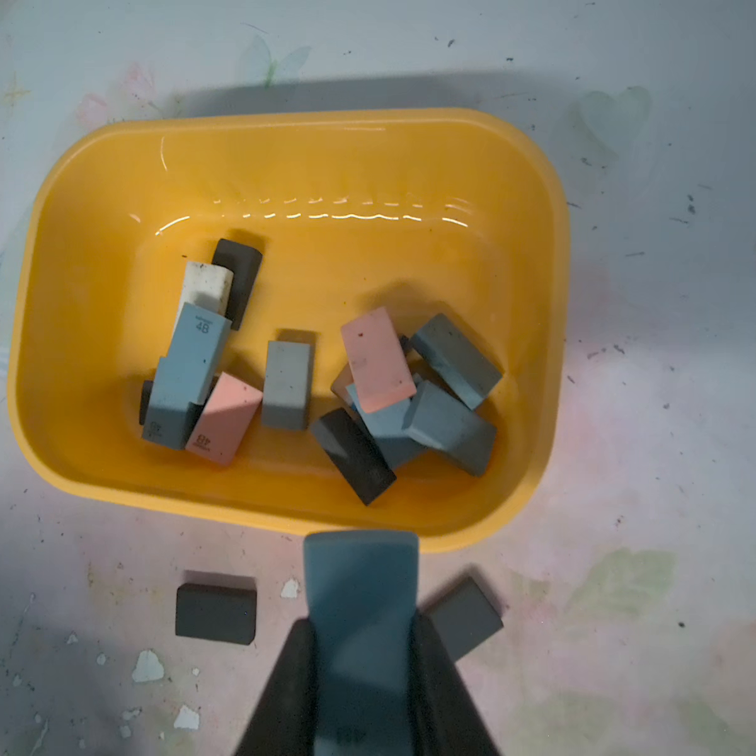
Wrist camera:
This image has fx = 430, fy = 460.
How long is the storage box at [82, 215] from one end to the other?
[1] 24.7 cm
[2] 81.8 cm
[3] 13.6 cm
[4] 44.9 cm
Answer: [1]
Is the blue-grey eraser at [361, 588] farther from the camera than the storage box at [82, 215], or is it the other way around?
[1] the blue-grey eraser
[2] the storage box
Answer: [2]
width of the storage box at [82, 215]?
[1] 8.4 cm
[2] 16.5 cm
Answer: [2]
